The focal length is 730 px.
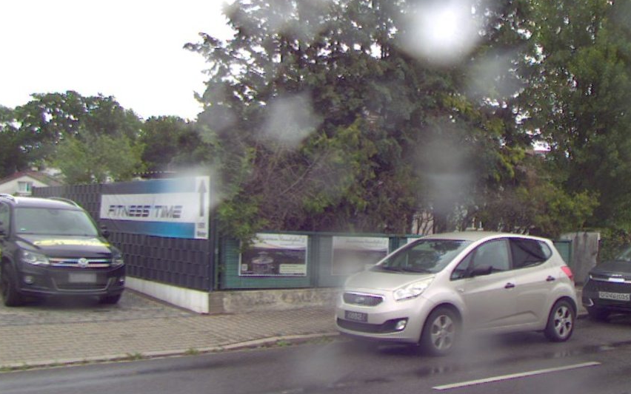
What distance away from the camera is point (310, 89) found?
48.6ft

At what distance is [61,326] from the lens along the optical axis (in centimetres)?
980

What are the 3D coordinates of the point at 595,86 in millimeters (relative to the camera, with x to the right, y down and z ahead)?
(7221, -2736, 18845)

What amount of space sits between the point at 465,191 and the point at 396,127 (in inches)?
78.7

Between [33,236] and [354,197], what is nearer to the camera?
[33,236]

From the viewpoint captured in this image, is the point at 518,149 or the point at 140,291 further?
the point at 518,149

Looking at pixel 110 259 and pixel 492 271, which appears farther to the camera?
pixel 110 259

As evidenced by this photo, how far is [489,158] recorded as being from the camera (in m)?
17.3

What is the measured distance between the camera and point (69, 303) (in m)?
11.5

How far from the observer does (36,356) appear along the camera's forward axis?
8.20 metres

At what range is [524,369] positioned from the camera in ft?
27.0

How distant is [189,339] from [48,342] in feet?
5.69

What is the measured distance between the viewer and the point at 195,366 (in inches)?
470

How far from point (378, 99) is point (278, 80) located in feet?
8.49

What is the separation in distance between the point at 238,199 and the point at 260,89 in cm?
261

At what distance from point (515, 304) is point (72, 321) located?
20.7ft

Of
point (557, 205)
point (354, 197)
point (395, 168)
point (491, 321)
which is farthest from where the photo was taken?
point (557, 205)

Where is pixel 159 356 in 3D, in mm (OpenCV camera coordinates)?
(-1833, 1811, 8516)

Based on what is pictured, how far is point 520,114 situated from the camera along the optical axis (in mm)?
20976

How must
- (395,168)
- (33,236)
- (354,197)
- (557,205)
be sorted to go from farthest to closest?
(557,205) → (395,168) → (354,197) → (33,236)

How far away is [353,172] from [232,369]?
14.9ft

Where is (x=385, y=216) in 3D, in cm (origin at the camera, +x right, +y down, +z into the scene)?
(144, 39, 1498)

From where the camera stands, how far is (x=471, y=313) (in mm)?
9824
